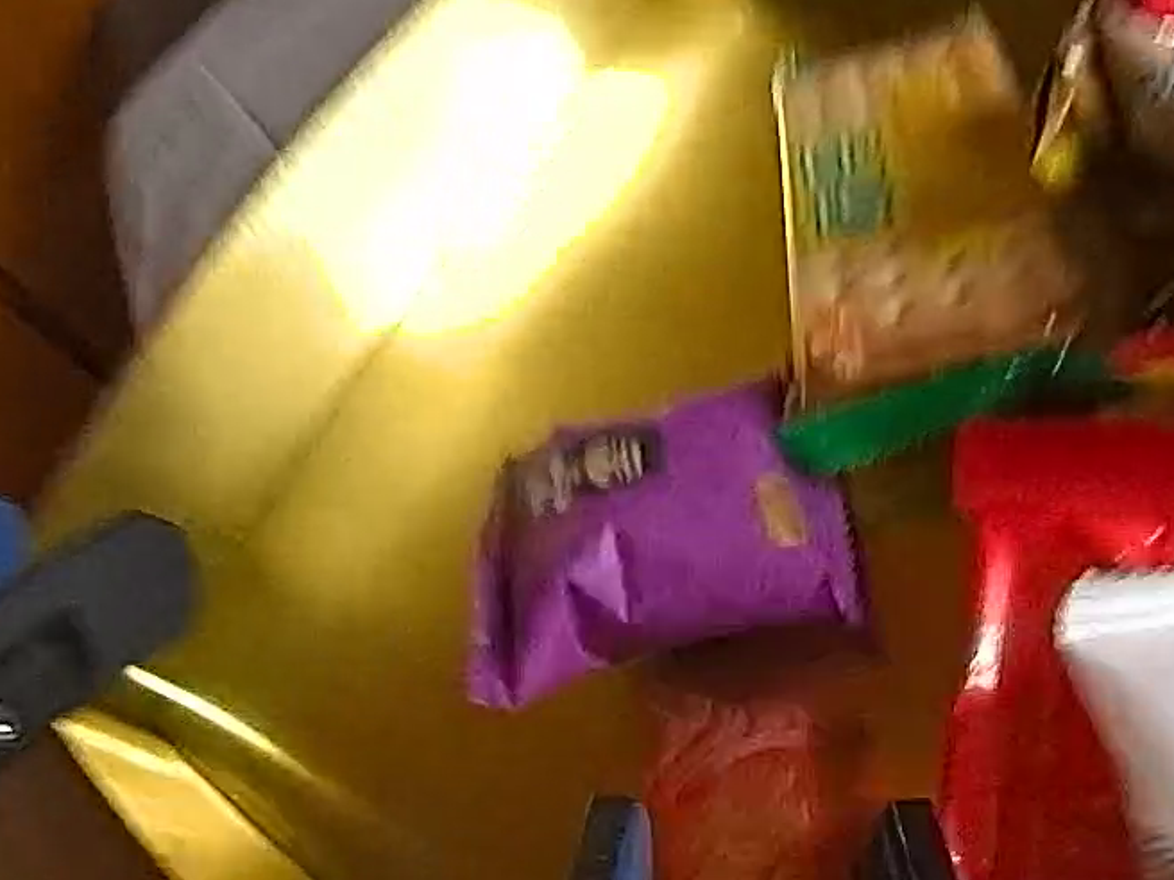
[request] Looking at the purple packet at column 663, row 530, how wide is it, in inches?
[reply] 1.4 in.
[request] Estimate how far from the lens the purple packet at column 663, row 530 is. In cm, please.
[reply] 16.2 cm.
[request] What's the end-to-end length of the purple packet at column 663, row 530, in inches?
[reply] 2.3 in.
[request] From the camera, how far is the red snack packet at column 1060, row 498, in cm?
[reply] 15.3 cm.
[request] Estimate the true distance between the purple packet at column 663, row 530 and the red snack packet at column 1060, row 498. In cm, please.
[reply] 5.8 cm.
